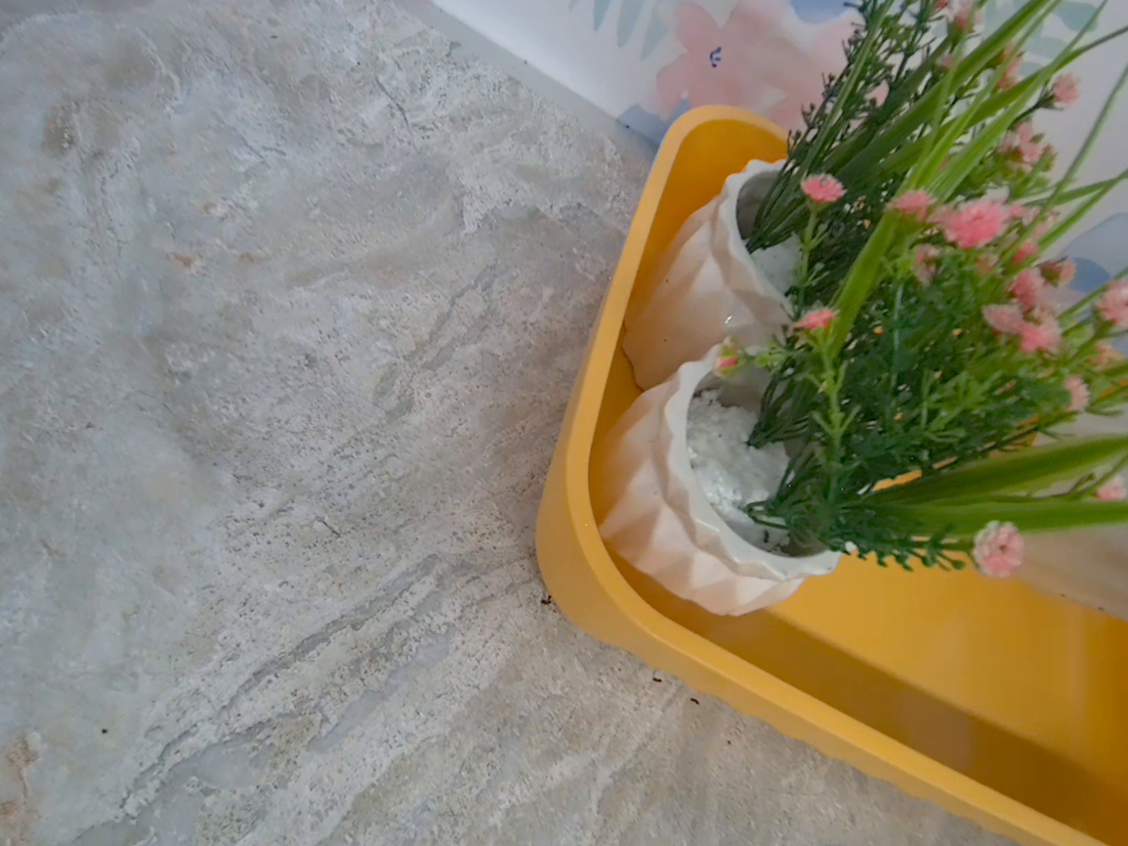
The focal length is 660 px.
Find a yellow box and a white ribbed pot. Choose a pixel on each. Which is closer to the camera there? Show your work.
Yellow box: at (1089, 733), depth ≈ 34.2 cm
White ribbed pot: at (666, 529), depth ≈ 22.5 cm
Comparison: 22.5 < 34.2
Closer: white ribbed pot
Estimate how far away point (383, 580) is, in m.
0.25
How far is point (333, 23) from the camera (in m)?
0.34
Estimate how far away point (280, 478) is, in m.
0.25
